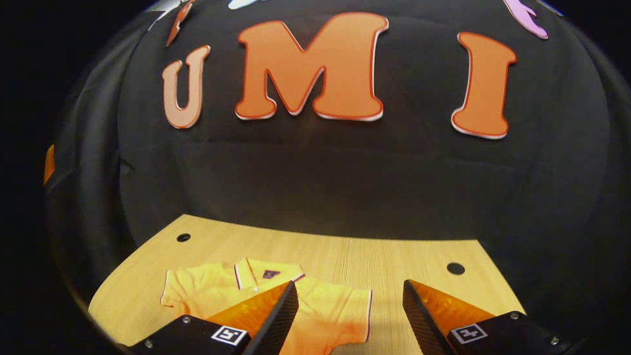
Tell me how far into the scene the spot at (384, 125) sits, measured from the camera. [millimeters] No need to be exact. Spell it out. Four hundred sixteen millimetres
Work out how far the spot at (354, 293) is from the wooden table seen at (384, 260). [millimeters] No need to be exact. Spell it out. One hundred forty-five millimetres
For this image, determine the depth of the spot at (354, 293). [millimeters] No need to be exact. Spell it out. Three hundred fifty-six millimetres
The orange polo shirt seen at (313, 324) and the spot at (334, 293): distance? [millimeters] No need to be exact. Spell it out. Ninety-six millimetres
